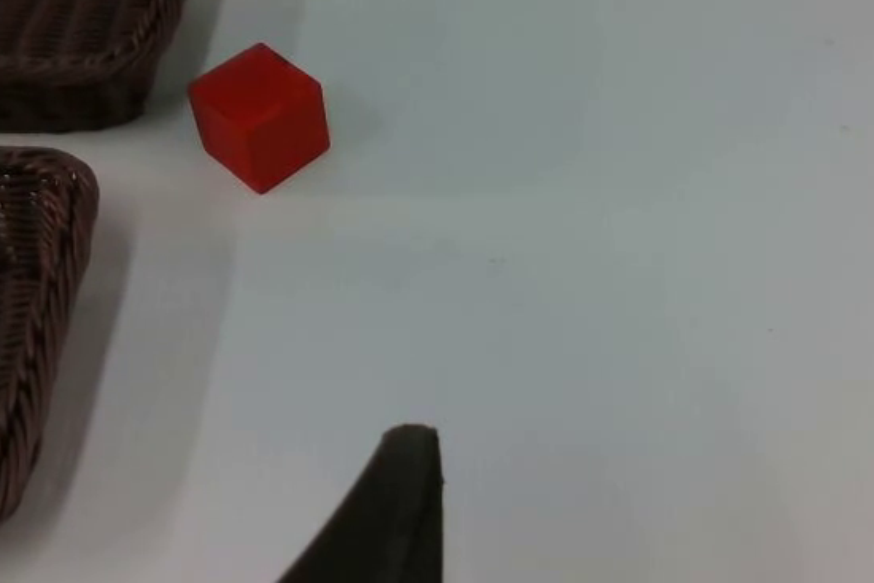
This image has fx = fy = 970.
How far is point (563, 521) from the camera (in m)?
0.399
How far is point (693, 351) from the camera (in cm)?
45.2
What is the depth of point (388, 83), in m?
0.572
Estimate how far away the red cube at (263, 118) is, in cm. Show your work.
Actual span ≈ 6.7 cm
Edges: (225, 62), (298, 169)
Span in the image = √((298 - 225)² + (169 - 62)²) = 130 px
Distance = focal length · actual span / span in the image = 970 · 6.7 / 130 = 50.0 cm
